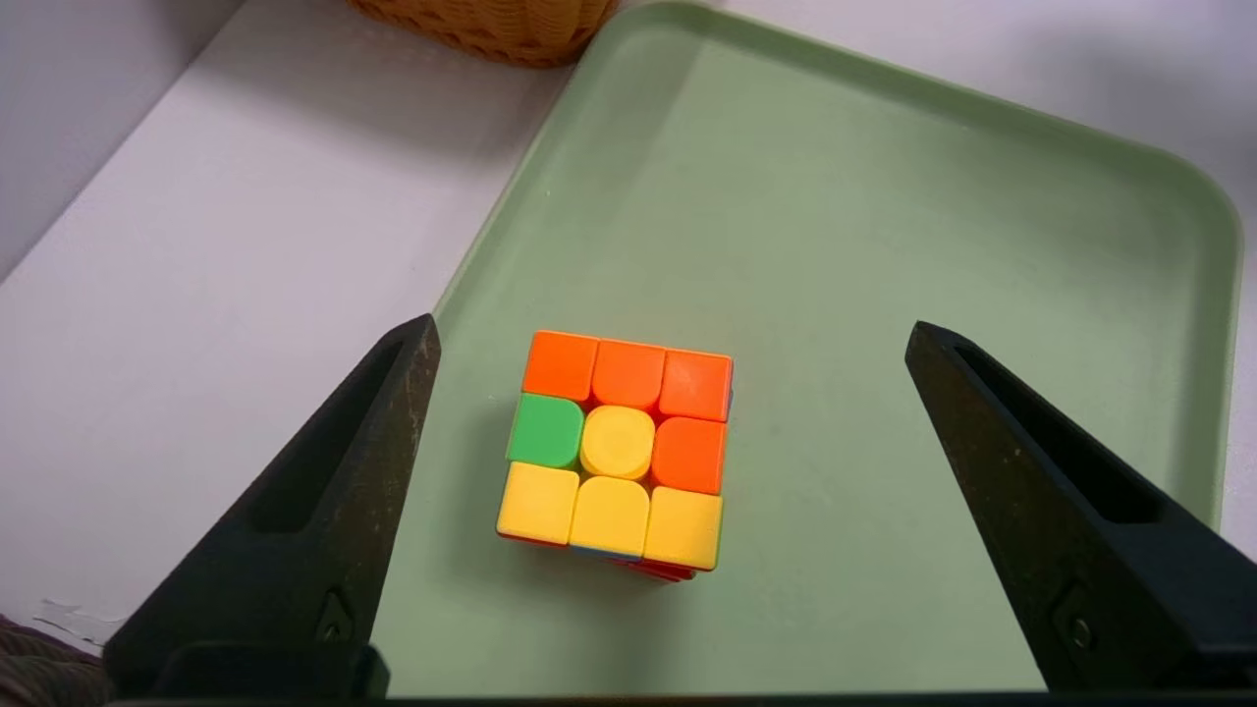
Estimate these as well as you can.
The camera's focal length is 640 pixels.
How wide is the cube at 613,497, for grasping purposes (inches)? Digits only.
2.2
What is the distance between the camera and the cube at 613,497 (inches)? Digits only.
6.2
